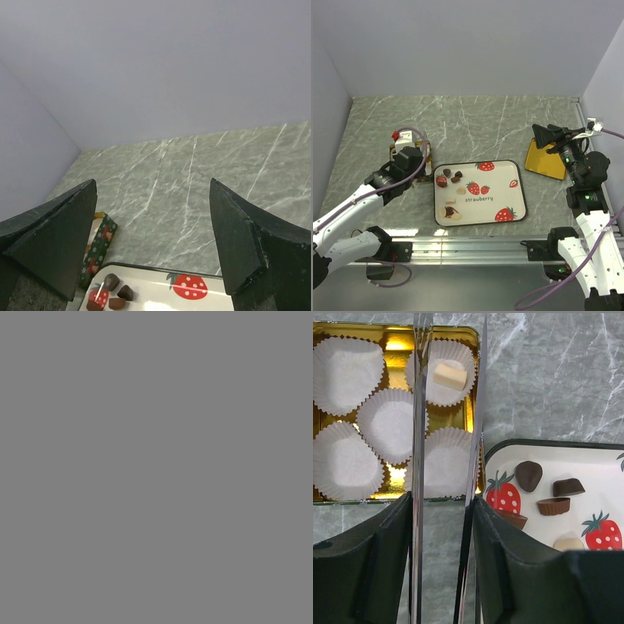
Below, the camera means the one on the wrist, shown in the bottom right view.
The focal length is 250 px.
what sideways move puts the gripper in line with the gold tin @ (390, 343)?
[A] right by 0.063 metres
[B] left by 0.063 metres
B
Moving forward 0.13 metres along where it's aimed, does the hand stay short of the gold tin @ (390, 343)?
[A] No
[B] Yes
B
